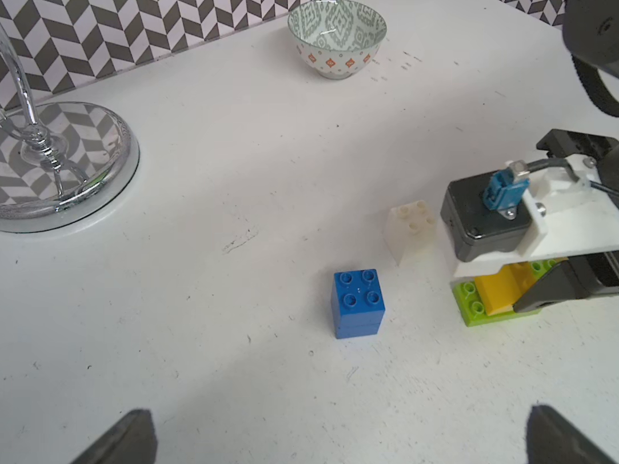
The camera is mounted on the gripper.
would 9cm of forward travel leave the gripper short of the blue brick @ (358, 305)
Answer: Yes
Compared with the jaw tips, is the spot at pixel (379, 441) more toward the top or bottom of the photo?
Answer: Bottom
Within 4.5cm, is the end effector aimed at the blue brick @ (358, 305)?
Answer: No
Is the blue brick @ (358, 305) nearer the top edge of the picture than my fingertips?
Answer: Yes
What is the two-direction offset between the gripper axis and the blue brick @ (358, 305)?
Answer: Right: 2.8cm, down: 9.1cm
